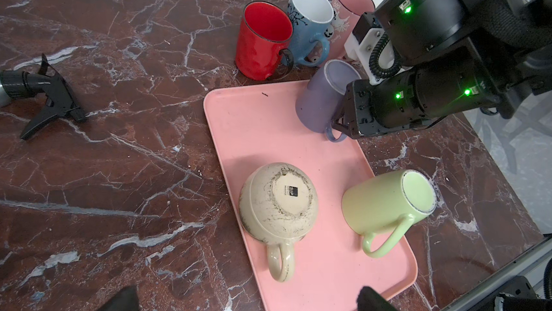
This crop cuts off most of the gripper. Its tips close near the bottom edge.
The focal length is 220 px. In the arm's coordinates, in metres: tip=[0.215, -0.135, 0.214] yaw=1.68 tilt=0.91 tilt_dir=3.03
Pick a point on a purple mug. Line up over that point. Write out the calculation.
Purple mug: at (320, 97)
Spot straight below the gripper: (204, 288)
Gap right in the image ≈ 0.159 m
Gap up in the image ≈ 0.261 m
Image right, in the arm's axes = (cos(yaw), sin(yaw)) = (cos(1.68), sin(1.68)) = (-0.109, 0.994)
Image up, in the arm's axes = (-sin(yaw), cos(yaw)) = (-0.994, -0.109)
Move = gap right × image right + gap up × image up = 0.159 × (-0.109, 0.994) + 0.261 × (-0.994, -0.109) = (-0.277, 0.130) m
Goal = tip + move = (0.215, -0.135) + (-0.277, 0.130) = (-0.062, -0.005) m
Distance to move = √((-0.277)² + 0.130²) = 0.306 m
Lined up already (within 0.02 m)? 0.306 ≥ 0.02, so no
